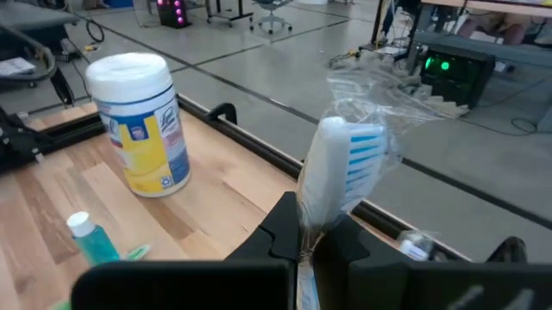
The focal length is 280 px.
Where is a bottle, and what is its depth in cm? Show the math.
Location: (90, 237)
Edges: (79, 246), (103, 232)
Size in pixels = √((103 − 79)² + (246 − 232)²) = 28 px
Physical size ≈ 3.2 cm
Depth = focal length × physical size / size in pixels = 280 × 3.2 / 28 = 32.0 cm
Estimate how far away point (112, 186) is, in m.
0.50
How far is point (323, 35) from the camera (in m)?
4.38
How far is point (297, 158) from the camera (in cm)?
197.0
